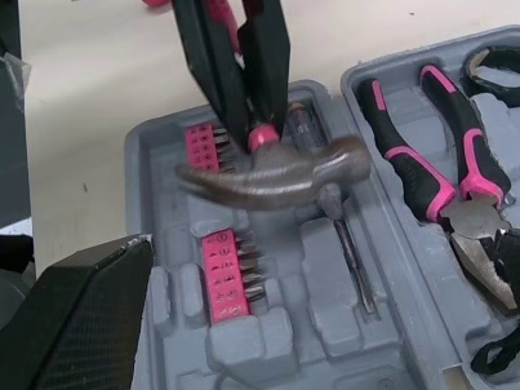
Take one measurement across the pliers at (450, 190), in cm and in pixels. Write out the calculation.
Physical span ≈ 4.7 cm
Opposite edges: (411, 210), (499, 166)
Span in the image = √((499 − 411)² + (210 − 166)²) = 98 px
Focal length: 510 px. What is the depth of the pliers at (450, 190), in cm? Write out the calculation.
Distance = focal length × physical span / span in the image = 510 × 4.7 / 98 = 24.5 cm
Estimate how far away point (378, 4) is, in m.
0.358
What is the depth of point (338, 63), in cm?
32.5
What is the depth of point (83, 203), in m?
0.287
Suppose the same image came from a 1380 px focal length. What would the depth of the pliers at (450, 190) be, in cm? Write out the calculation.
Distance = focal length × physical span / span in the image = 1380 × 4.7 / 98 = 66.2 cm
